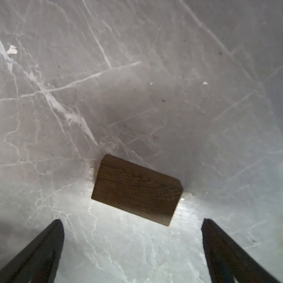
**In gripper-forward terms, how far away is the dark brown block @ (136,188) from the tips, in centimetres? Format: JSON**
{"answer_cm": 2.2}

